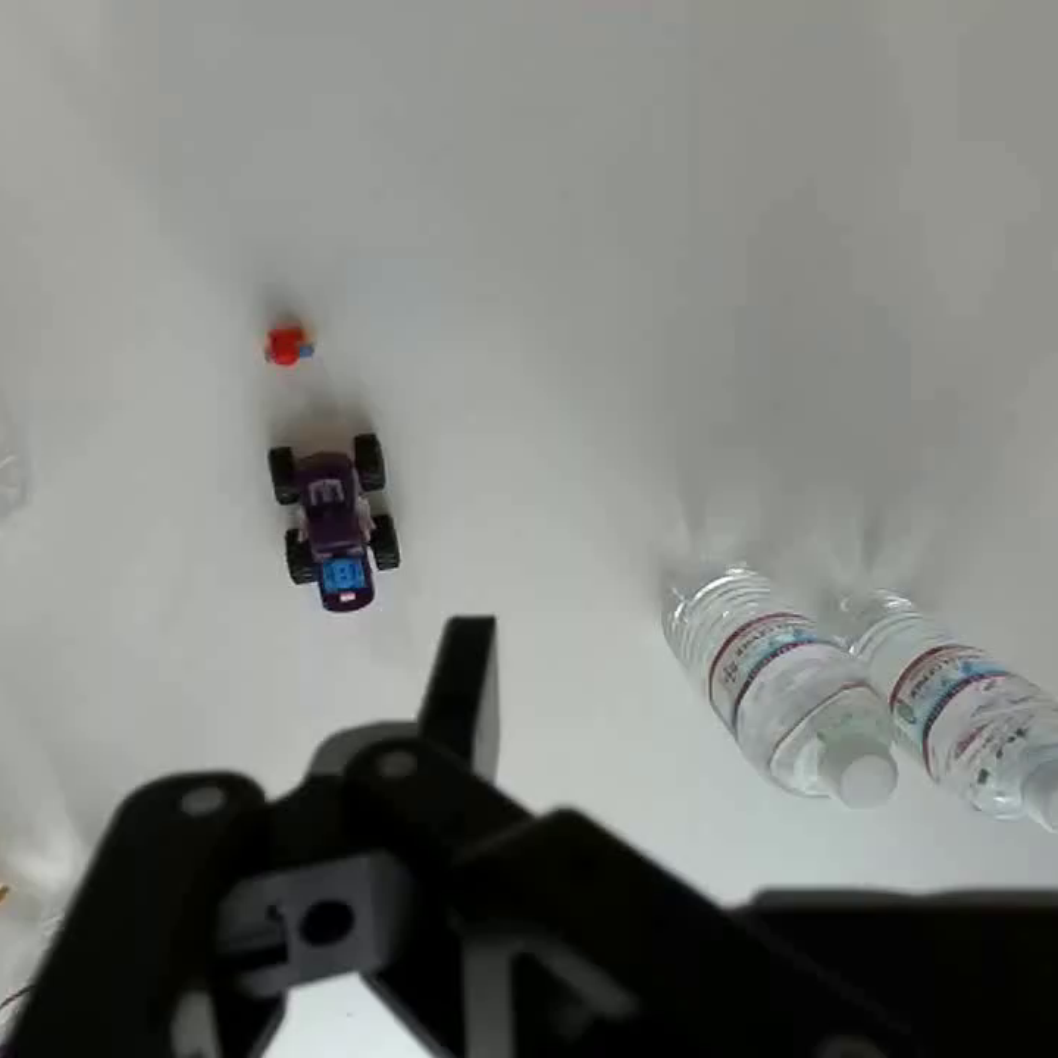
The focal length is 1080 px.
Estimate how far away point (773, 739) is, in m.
0.462
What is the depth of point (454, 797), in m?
0.110
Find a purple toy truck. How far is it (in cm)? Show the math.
Location: (337, 534)
Opposite edges: (325, 453), (351, 610)
Span in the image = sqrt((351 - 325)^2 + (610 - 453)^2) = 159 px
Actual span: about 7.4 cm
Depth = focal length * actual span / span in the image = 1080 * 7.4 / 159 = 50.3 cm
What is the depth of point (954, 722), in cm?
48.5
